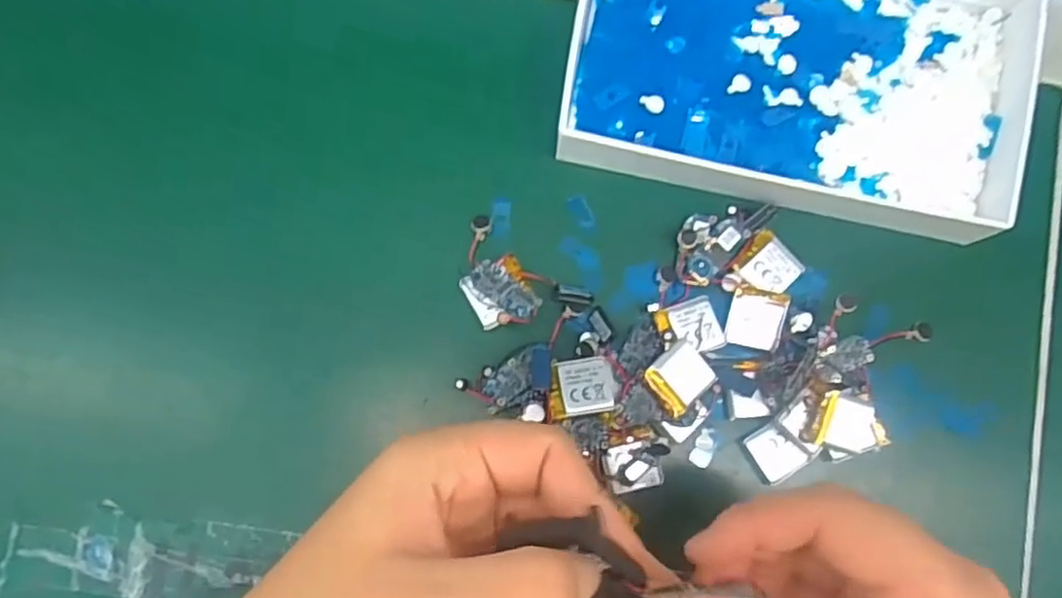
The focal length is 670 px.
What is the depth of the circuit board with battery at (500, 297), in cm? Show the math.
Edge pixels: (464, 294), (536, 276)
Actual size ≈ 2.8 cm
Size in pixels = √((536 - 464)² + (294 - 276)²) = 74 px
Distance from the camera = focal length × actual size / size in pixels = 670 × 2.8 / 74 = 25.4 cm
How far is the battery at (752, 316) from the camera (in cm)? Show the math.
Edge pixels: (763, 291), (750, 349)
Actual size ≈ 2.3 cm
Size in pixels = √((763 - 750)² + (349 - 291)²) = 59 px
Distance from the camera = focal length × actual size / size in pixels = 670 × 2.3 / 59 = 26.1 cm
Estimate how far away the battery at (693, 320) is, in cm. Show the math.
Edge pixels: (657, 329), (714, 311)
Actual size ≈ 2.3 cm
Size in pixels = √((714 - 657)² + (329 - 311)²) = 60 px
Distance from the camera = focal length × actual size / size in pixels = 670 × 2.3 / 60 = 25.7 cm
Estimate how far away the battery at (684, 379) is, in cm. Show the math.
Edge pixels: (657, 400), (703, 356)
Actual size ≈ 2.3 cm
Size in pixels = √((703 - 657)² + (400 - 356)²) = 64 px
Distance from the camera = focal length × actual size / size in pixels = 670 × 2.3 / 64 = 24.1 cm
